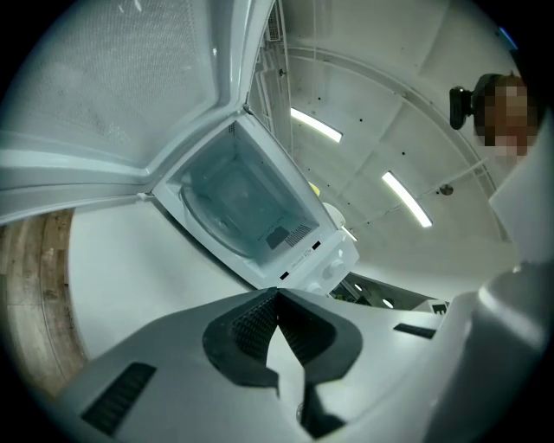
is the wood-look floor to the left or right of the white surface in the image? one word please left
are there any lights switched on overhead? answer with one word yes
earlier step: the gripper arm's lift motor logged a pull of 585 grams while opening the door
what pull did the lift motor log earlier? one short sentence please the lift motor logged a pull of 585 grams.
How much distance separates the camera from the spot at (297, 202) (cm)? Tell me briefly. The depth is 29.2 cm.
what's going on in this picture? a gripper is in front of an open white microwave on a white surface, with a person off to the right and bright lights on the ceiling.
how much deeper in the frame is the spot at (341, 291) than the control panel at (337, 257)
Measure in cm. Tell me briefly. The spot at (341, 291) is 372.4 cm farther back.
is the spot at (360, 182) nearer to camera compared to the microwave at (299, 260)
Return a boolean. false
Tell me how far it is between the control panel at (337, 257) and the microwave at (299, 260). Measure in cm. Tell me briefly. I get 8.7 cm.
